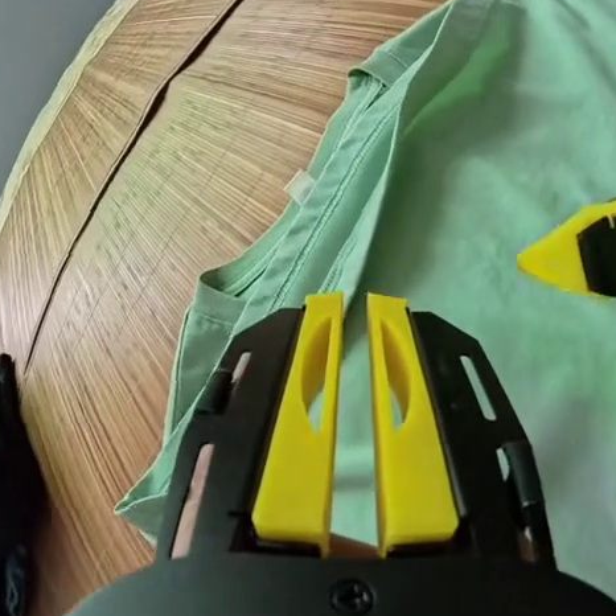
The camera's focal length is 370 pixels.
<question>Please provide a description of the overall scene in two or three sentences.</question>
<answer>The photo, taken through a wide-angle lens, shows a light green garment spread over a brown surface with a streaked wood grain. A black gripper with two yellow fingers extends over the fabric from the bottom of the view, and another yellow-tipped black device is partly visible at the right edge. A dark object also appears at the left edge.</answer>
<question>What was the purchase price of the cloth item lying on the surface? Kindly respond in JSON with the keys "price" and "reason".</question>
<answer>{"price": null, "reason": "The price cannot be determined from the photo."}</answer>
<question>Work out how far the green t-shirt seen at (559, 191) is from the camera's viewpoint.</question>
<answer>17.7 cm.</answer>
<question>I'd like the distance from the camera to the spot at pixel (113, 220).</question>
<answer>47.0 cm.</answer>
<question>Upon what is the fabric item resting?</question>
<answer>The fabric item is resting on a brown surface with a wood-grain pattern.</answer>
<question>Next: the spot at pixel (352, 502) or the spot at pixel (61, 517), which is closer to the camera?</question>
<answer>The spot at pixel (352, 502).</answer>
<question>How much farther than the spot at pixel (538, 333) is the wooden table seen at (150, 138) from the camera?</question>
<answer>29.1 cm.</answer>
